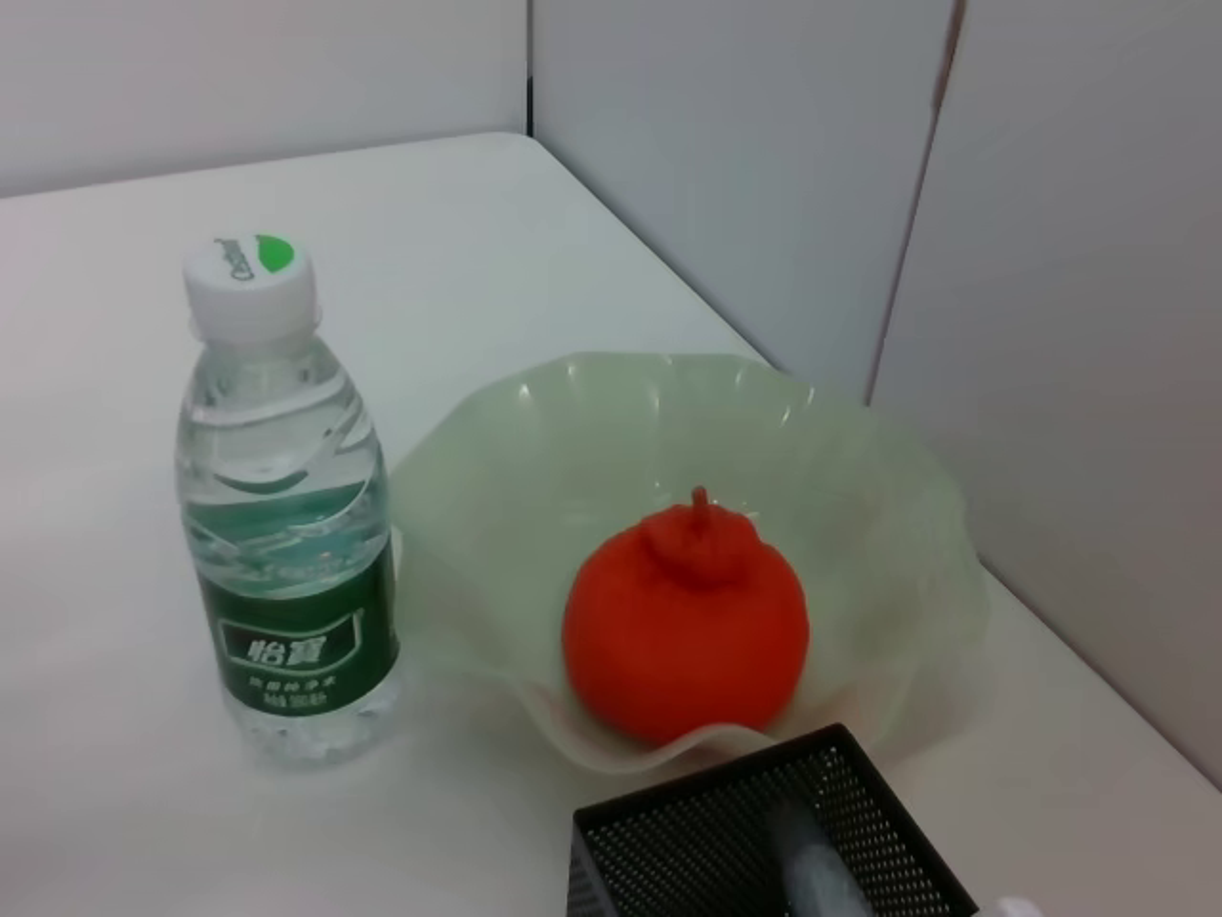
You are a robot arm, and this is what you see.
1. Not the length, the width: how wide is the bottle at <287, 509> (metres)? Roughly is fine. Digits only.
0.06
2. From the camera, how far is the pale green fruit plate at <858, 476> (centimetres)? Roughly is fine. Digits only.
47
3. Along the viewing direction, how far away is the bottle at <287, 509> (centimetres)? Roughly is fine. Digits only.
33
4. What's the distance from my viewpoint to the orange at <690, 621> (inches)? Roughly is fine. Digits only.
15
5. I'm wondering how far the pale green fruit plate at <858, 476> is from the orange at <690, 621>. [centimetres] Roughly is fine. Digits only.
12
